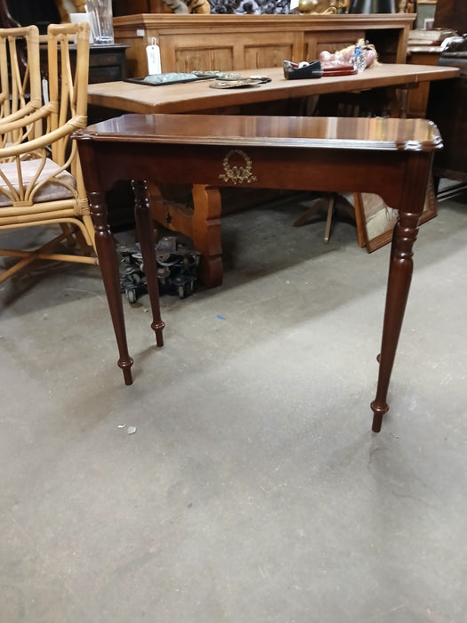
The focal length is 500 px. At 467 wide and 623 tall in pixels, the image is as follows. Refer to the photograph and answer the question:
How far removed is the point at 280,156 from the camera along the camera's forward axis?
113cm

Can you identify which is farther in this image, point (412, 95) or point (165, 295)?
point (412, 95)

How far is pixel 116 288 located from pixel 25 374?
1.65 ft

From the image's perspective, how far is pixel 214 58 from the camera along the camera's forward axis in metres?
2.52

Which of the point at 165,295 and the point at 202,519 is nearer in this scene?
the point at 202,519

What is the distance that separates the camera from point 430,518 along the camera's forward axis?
3.80ft

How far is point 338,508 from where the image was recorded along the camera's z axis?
1185 millimetres

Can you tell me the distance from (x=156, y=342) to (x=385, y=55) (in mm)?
2638

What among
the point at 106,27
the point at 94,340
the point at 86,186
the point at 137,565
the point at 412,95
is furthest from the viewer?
the point at 412,95

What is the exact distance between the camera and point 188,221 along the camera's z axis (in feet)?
7.27

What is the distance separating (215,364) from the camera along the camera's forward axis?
1699 mm

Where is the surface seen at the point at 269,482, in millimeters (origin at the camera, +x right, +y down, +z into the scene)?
(92, 431, 1257)

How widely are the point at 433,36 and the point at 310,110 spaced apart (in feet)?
4.78

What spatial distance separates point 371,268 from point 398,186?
4.36 ft

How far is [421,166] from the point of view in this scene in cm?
102

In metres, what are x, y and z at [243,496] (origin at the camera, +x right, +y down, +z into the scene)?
(0.02, 0.45, 1.22)

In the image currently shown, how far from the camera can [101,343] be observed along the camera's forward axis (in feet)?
5.99

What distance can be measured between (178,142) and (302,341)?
2.97ft

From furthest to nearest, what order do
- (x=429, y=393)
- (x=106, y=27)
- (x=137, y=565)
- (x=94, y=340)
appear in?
(x=106, y=27)
(x=94, y=340)
(x=429, y=393)
(x=137, y=565)

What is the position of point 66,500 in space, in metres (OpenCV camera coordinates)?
(-0.41, 0.46, 1.22)

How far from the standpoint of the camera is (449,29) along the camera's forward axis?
4.04 metres

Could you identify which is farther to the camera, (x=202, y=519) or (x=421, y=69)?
(x=421, y=69)

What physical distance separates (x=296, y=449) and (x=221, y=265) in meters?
1.03
